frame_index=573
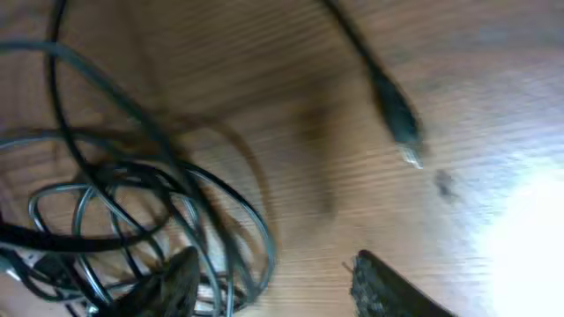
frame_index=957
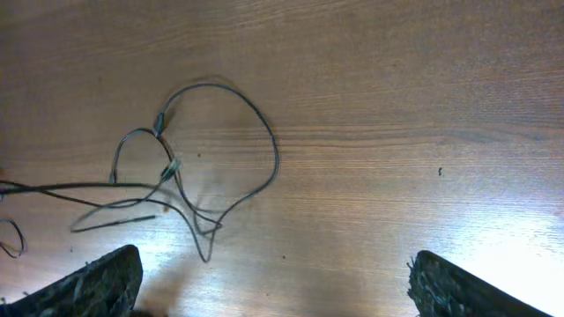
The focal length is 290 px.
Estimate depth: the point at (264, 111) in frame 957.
Estimated at 40.8 centimeters.
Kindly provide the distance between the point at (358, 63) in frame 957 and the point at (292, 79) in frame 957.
I'd say 8.7 centimeters.
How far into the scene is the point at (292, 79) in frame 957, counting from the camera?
It's about 38.7 centimeters away.
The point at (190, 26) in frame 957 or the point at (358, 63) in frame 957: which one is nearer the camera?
Looks like the point at (358, 63) in frame 957.
